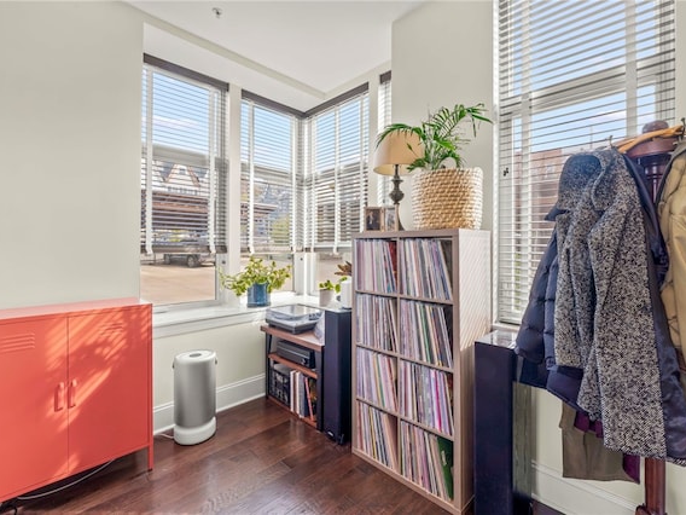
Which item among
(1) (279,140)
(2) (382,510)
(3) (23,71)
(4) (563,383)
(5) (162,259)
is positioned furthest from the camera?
(1) (279,140)

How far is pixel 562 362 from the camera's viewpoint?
3.06 feet

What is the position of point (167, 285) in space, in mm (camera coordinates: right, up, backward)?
(-1345, -218, -2633)

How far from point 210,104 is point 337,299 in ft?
6.41

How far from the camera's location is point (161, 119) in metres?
2.58

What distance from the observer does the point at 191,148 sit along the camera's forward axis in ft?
8.95

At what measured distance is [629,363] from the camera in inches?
32.3

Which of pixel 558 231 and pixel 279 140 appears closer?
pixel 558 231

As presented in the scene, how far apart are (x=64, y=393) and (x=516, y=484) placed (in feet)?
7.04

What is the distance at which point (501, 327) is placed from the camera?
5.88 feet

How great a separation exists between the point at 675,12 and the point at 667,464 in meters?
1.78

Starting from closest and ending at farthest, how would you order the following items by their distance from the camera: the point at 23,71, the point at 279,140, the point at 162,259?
the point at 23,71 → the point at 162,259 → the point at 279,140

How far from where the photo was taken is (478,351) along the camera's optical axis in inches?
57.4

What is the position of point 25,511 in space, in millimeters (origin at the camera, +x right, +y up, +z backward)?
(-1464, -1177, -1609)

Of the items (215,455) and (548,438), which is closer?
(548,438)

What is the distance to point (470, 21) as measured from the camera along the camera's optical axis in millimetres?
1904

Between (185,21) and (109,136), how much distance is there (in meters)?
0.93

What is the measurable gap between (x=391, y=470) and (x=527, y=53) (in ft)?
7.62

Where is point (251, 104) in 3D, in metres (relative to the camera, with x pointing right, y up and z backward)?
(-0.83, 1.40, -3.11)

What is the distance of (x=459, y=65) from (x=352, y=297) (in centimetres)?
151

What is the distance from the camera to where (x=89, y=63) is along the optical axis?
2082mm

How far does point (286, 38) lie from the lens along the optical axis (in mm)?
2407
